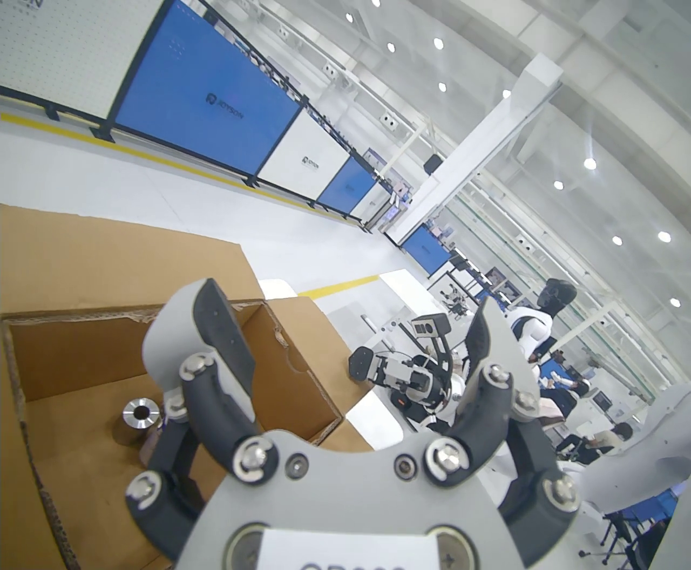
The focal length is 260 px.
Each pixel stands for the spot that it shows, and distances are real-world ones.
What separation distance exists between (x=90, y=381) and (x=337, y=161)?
4.334m

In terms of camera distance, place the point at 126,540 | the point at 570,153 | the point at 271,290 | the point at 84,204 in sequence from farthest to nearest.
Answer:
the point at 570,153 > the point at 84,204 > the point at 271,290 > the point at 126,540

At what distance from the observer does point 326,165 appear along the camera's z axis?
13.073 feet

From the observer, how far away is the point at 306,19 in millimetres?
6872

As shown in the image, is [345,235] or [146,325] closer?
[146,325]

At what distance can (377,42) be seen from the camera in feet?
24.546

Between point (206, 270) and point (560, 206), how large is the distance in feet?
33.930

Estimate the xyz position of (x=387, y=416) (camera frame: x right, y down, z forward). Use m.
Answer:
(0.103, 0.375, 0.732)

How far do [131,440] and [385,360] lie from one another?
0.365m

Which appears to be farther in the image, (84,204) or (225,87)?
(225,87)

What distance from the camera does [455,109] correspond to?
7.583 m

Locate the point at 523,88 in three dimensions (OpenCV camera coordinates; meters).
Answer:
(4.320, -4.967, 6.095)

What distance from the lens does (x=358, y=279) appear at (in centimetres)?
353.5

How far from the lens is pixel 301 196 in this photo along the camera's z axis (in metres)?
4.131

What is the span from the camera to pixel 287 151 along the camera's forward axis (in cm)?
320.7

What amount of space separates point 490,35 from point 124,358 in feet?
31.809

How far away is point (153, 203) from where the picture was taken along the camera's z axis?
1.665 meters

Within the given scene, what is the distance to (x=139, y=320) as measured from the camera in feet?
0.938

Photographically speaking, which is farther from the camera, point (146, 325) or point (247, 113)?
point (247, 113)

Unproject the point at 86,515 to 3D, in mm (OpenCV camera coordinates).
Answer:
(-278, 240, 234)

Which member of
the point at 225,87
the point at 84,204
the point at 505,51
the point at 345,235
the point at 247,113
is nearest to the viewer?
the point at 84,204

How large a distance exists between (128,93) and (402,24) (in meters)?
8.506

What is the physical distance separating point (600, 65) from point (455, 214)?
4941mm
